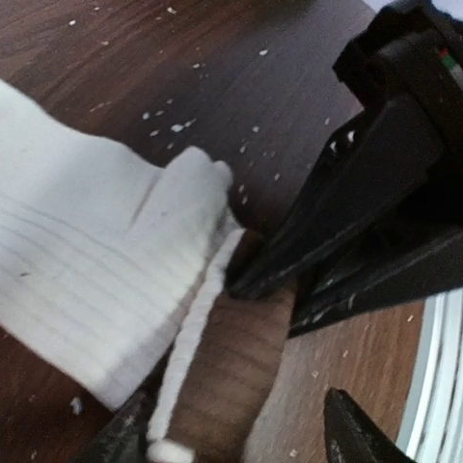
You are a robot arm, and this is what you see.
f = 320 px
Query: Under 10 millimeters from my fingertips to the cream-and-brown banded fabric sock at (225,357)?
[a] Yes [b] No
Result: [b]
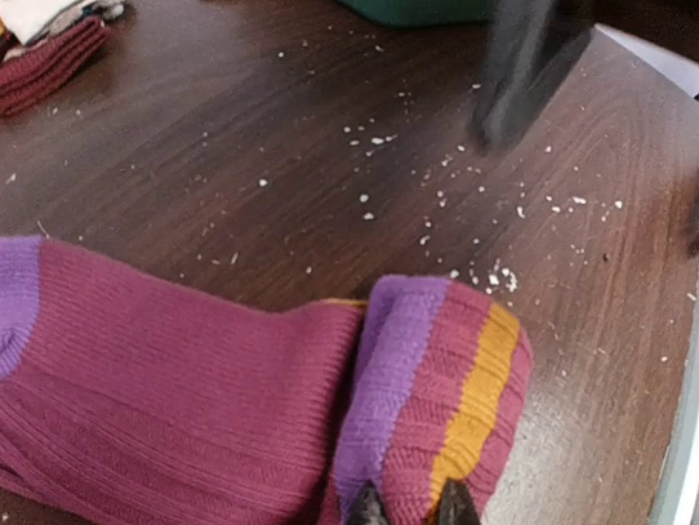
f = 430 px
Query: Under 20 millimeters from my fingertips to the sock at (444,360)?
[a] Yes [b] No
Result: [b]
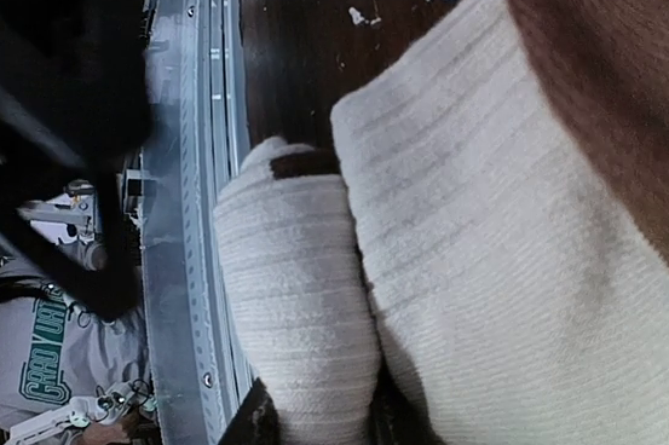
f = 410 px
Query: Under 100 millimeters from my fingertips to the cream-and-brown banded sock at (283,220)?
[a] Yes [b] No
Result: [a]
